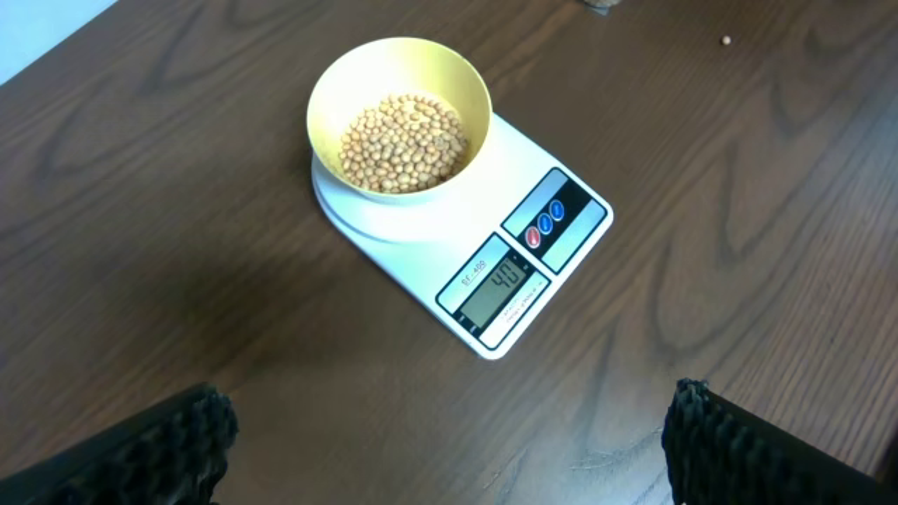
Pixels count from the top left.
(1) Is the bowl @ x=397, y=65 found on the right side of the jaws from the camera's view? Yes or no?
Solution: no
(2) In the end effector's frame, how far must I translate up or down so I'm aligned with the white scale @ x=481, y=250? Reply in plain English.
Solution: The gripper should go 7.1 cm down.
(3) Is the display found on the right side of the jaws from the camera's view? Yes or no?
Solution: yes
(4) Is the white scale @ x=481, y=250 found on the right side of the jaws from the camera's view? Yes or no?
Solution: yes
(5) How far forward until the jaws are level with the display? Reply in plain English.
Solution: Approximately 20.9 cm.
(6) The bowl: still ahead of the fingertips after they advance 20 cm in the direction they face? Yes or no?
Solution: yes
